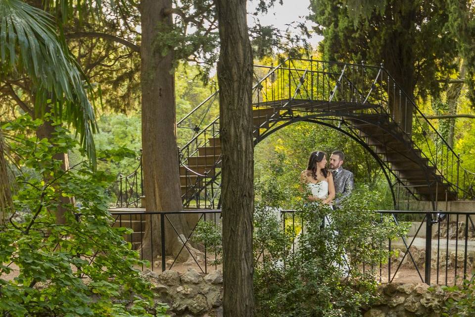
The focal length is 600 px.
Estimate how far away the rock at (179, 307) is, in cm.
913.3
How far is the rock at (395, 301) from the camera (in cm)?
858.6
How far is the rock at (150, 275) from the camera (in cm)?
900.8
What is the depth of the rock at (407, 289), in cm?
857.0
